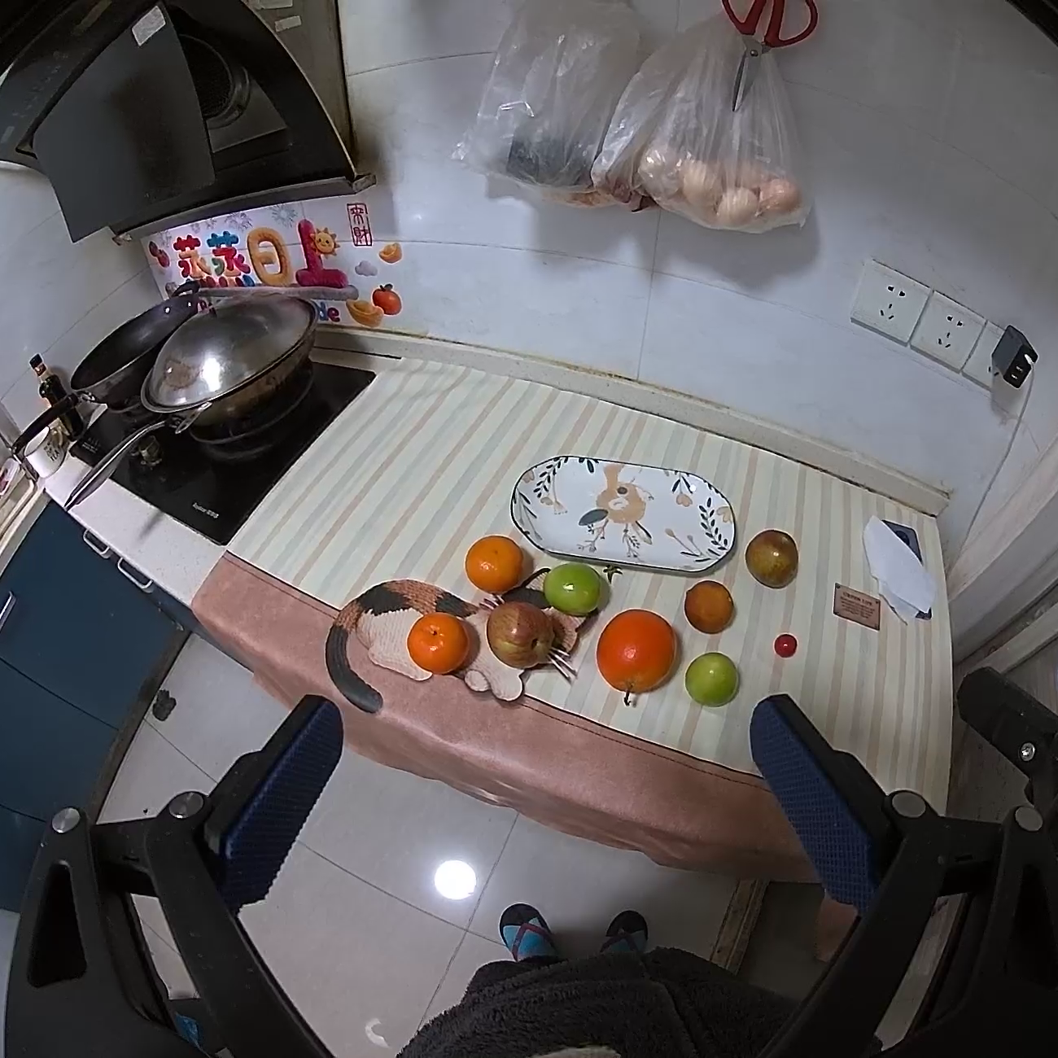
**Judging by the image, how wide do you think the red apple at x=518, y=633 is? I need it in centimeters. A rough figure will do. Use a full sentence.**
Side to side, the width of the red apple at x=518, y=633 is about 7 cm.

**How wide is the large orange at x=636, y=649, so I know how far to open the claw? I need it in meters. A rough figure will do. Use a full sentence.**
A grasp on the large orange at x=636, y=649 requires a jaw opening of about 0.08 m.

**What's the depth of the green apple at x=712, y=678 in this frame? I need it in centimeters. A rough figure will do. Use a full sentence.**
The distance from the camera to the green apple at x=712, y=678 is 45 cm.

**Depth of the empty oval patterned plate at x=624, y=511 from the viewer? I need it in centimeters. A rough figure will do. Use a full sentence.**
Looking through the camera, the empty oval patterned plate at x=624, y=511 is about 62 cm away.

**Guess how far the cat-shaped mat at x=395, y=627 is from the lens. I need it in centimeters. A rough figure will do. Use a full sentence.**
Relative to the camera, the cat-shaped mat at x=395, y=627 sits at a depth of 53 cm.

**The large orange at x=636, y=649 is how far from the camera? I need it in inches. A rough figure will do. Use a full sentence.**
Looking through the camera, the large orange at x=636, y=649 is about 18 in away.

